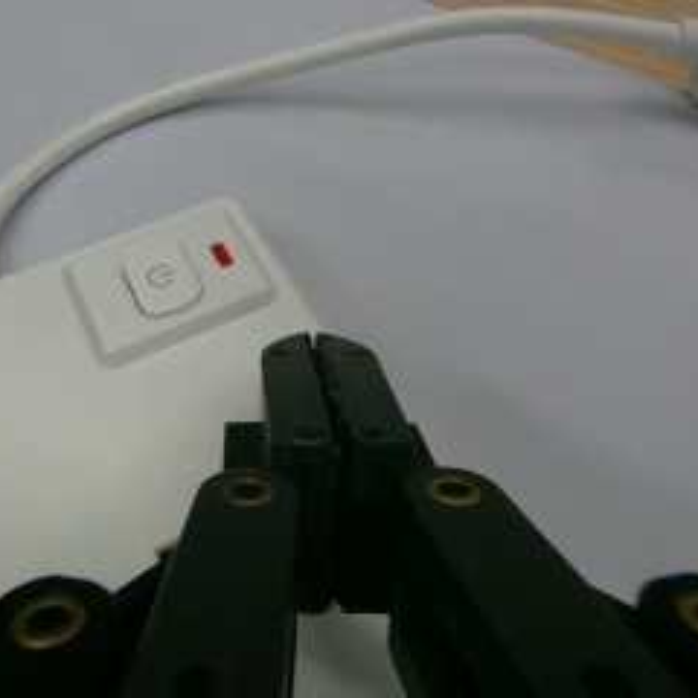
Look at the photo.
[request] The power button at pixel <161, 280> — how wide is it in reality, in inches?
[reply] Roughly 0.5 inches.
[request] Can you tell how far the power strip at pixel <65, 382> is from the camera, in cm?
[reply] Depth: 12.0 centimeters.
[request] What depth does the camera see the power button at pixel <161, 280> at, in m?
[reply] I'd estimate 0.129 meters.
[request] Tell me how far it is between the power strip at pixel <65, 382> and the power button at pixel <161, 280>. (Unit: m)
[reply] I get 0.028 meters.
